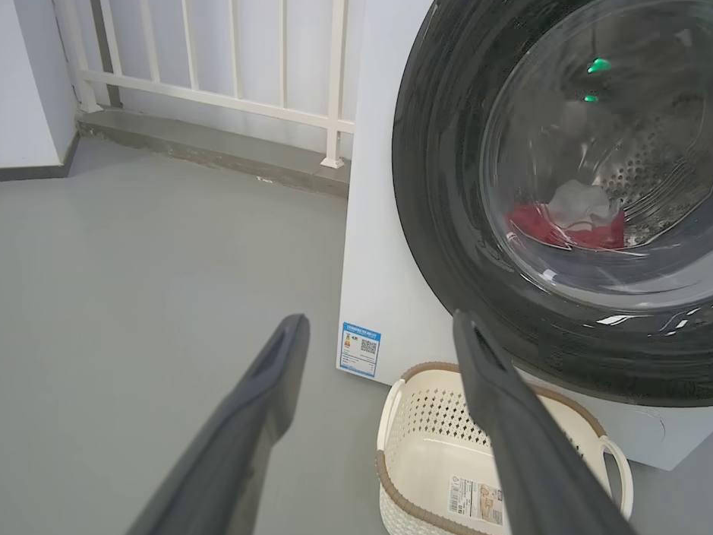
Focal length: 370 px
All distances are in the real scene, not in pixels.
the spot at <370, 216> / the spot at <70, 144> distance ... 126.7cm.
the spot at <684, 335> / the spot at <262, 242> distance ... 87.9cm.
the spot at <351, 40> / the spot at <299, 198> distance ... 48.2cm.
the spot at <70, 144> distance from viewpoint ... 124.0cm.
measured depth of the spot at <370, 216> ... 45.8cm.
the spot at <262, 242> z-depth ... 99.3cm.
